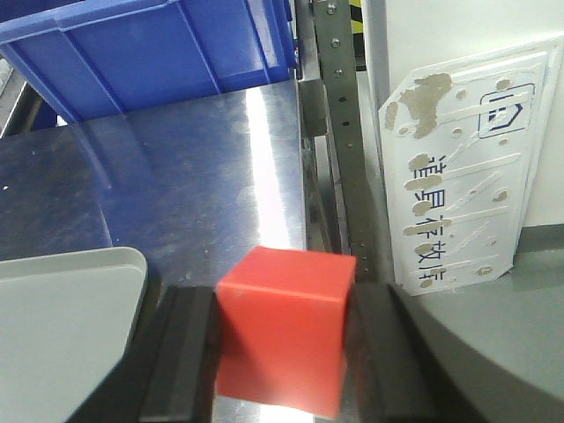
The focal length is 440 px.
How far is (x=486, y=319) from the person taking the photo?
1097mm

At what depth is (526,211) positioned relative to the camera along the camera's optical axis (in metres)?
1.023

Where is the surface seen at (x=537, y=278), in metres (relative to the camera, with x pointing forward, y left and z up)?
(1.130, -0.643, -0.207)

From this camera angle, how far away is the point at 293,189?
40.0cm

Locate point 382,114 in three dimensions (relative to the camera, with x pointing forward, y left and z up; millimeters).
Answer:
(783, -177, 148)

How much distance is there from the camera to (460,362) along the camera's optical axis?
78 millimetres

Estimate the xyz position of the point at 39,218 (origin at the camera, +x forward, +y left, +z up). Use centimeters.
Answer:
(45.3, 24.9, -2.2)

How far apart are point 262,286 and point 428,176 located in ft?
2.726

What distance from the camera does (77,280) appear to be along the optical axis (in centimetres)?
37.9

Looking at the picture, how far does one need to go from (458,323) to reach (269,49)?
0.889 metres

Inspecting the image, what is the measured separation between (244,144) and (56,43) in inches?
9.34

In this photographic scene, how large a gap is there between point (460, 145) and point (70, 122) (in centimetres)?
66.6

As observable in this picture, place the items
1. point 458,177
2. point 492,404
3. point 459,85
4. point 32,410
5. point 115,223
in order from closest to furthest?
point 492,404 < point 32,410 < point 115,223 < point 459,85 < point 458,177

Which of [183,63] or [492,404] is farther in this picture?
[183,63]

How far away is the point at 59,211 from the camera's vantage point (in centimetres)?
45.5

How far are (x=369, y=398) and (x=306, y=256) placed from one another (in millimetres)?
55

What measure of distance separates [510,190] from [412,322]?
955 mm

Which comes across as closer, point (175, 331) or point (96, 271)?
point (175, 331)

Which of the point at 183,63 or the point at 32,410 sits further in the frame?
the point at 183,63

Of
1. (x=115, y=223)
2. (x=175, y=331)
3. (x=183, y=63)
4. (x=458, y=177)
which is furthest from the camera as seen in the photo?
(x=458, y=177)

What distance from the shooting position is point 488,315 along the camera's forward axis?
1.104 m

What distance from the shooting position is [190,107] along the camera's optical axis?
53.6 cm

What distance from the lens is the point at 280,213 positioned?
0.383 metres
